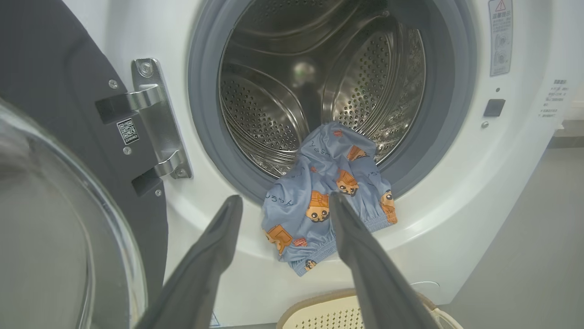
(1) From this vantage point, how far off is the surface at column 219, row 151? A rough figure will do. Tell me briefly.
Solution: Close to 270mm.
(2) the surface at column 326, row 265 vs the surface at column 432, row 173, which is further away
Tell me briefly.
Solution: The surface at column 326, row 265 is further away.
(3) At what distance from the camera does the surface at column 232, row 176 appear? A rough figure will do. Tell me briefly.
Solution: That's 290mm.
